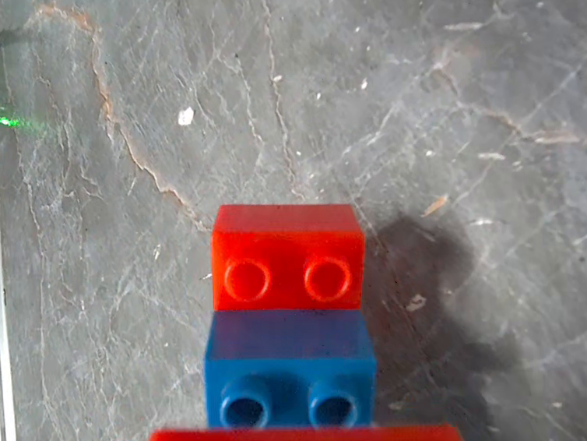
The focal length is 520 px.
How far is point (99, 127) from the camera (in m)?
0.223
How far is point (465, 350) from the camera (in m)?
0.115
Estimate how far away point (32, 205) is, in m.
0.258
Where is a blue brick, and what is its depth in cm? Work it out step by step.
Position in the image: (290, 362)
Endpoints: (204, 369), (375, 368)
Apparent size = sqrt((375 - 204)^2 + (369 - 368)^2) = 171 px
Actual size ≈ 3.2 cm
Distance from the camera = focal length * actual size / apparent size = 520 * 3.2 / 171 = 9.7 cm
